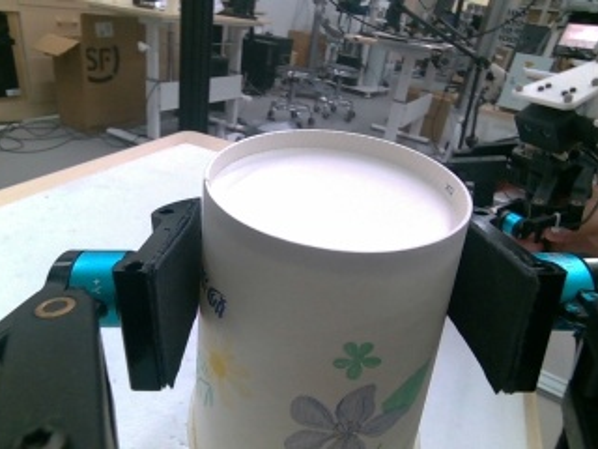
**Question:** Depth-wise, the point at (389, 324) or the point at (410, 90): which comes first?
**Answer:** The point at (389, 324).

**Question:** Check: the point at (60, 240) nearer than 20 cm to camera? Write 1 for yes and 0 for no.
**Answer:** 0

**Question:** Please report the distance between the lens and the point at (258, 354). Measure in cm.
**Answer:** Approximately 8.5 cm.

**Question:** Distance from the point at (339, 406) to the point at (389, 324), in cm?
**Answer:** Approximately 2.2 cm.

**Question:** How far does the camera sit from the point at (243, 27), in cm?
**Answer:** Approximately 269.1 cm.

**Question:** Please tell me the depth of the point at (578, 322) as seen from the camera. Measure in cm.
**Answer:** Approximately 7.8 cm.

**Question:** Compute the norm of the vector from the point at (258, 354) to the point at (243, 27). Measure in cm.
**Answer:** Approximately 295.6 cm.

